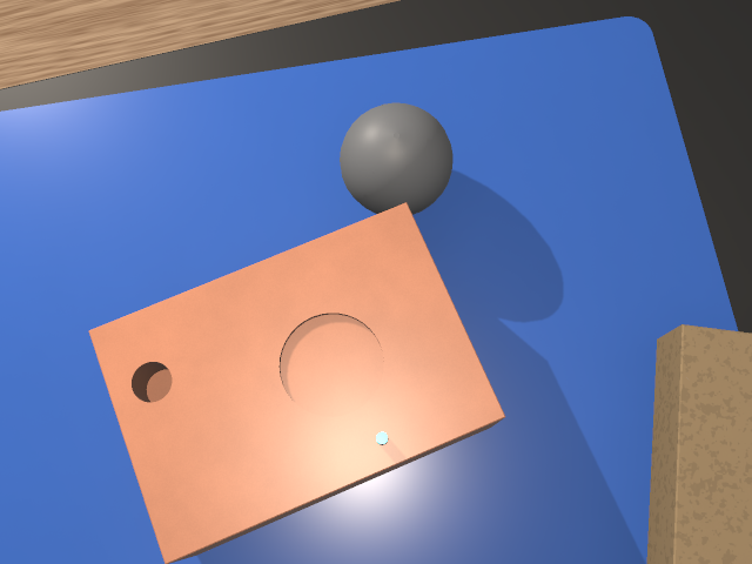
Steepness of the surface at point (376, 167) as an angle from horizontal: 36°
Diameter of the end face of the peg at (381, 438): 0.6 centimetres
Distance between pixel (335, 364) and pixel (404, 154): 12.1 centimetres
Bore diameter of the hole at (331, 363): 5.4 centimetres
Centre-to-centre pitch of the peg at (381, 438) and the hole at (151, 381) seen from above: 12.1 centimetres
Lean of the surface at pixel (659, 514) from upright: 0°
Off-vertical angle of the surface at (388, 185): 41°
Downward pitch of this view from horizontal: 75°
